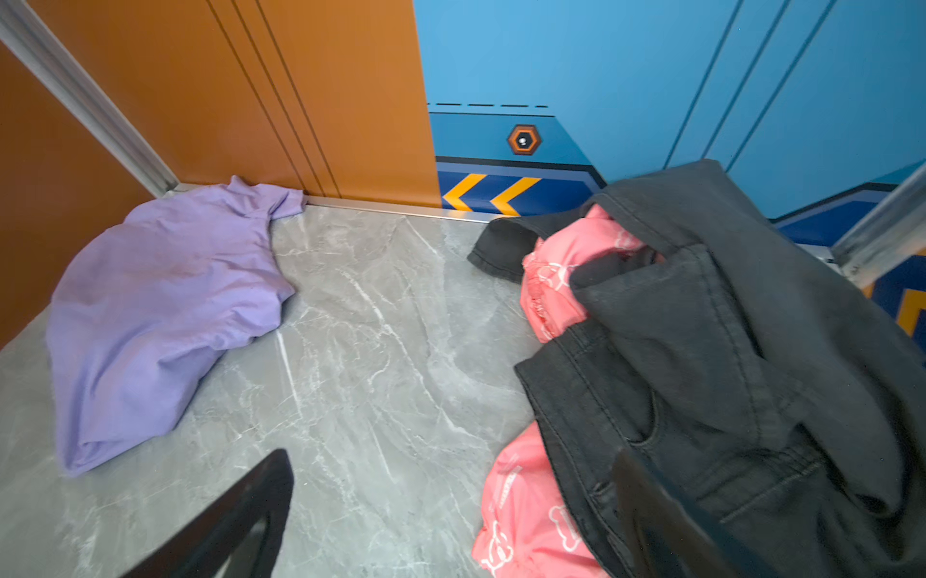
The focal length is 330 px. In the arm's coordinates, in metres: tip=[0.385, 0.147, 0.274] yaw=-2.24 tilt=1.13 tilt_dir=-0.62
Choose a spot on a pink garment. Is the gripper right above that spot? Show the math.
Pink garment: at (528, 540)
Where the gripper would land: (480, 522)
Gap right in the image ~ 0.040 m
Gap up in the image ~ -0.013 m
Image right, in the arm's axes = (cos(yaw), sin(yaw)) = (cos(-2.24), sin(-2.24)) = (-0.620, -0.784)
Image up, in the arm's axes = (-sin(yaw), cos(yaw)) = (0.784, -0.620)
Move = gap right * image right + gap up * image up = 0.040 * (-0.620, -0.784) + (-0.013) * (0.784, -0.620) = (-0.035, -0.023) m
Goal = tip + move = (0.385, 0.147) + (-0.035, -0.023) = (0.350, 0.124) m
Length of the move = sqrt((-0.035)**2 + (-0.023)**2) = 0.042 m
Lined up (within 0.02 m)? 0.042 >= 0.02, so no
